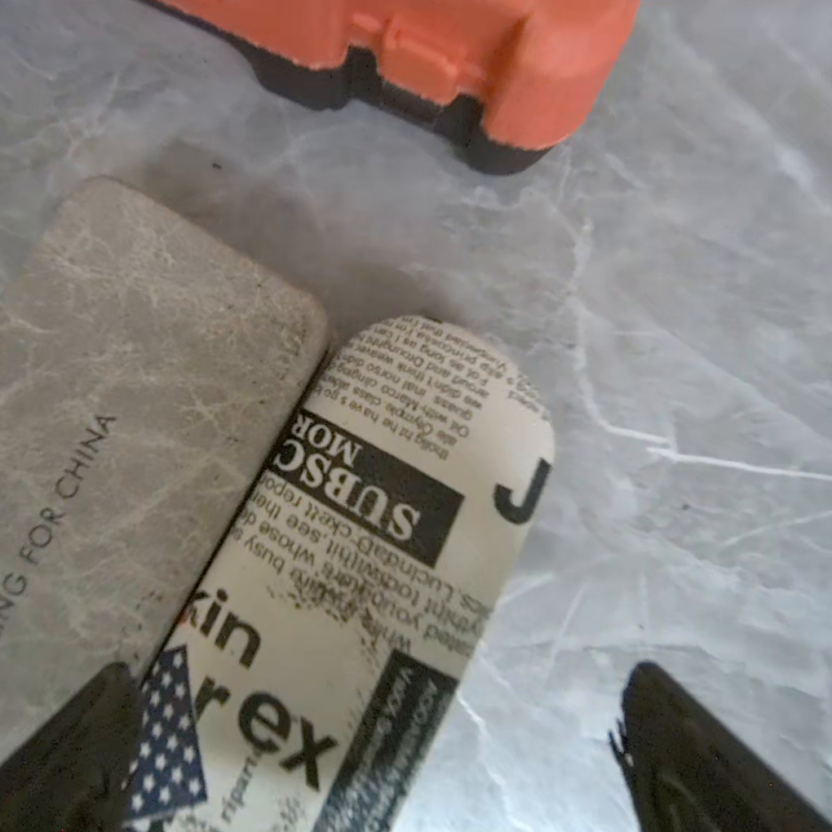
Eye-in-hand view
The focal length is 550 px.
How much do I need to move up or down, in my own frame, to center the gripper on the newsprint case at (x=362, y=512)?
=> 1.2 centimeters up
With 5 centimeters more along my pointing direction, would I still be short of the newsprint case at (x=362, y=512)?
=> no
